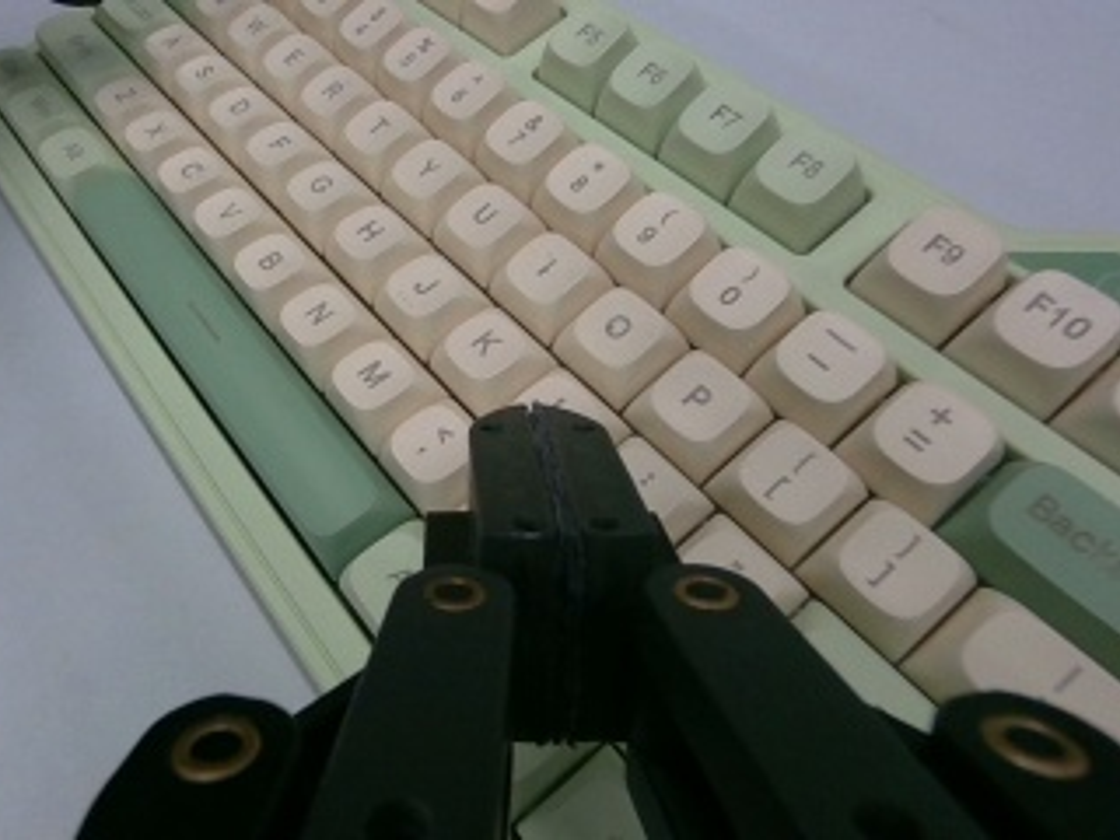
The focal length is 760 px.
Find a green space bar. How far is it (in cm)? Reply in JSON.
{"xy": [337, 498], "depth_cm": 13.0}
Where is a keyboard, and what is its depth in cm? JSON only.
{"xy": [400, 215], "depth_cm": 16.5}
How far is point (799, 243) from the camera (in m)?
0.140
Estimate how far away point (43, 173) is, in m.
0.192
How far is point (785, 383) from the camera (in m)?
0.124
